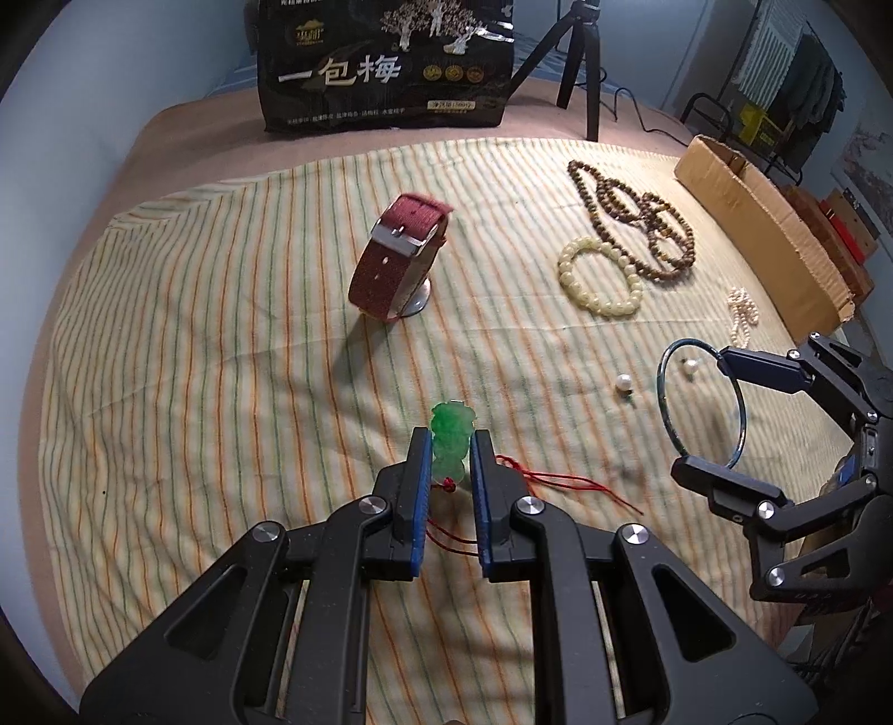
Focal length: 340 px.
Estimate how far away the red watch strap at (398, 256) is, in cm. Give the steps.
True span ≈ 5.2 cm
Endpoints: (369, 315), (428, 197)
Apparent span = sqrt((428 - 369)^2 + (315 - 197)^2) = 132 px
Distance from the camera = focal length * true span / apparent span = 340 * 5.2 / 132 = 13.4 cm
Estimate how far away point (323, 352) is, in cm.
14.5
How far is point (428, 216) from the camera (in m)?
0.122
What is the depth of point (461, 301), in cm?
17.0
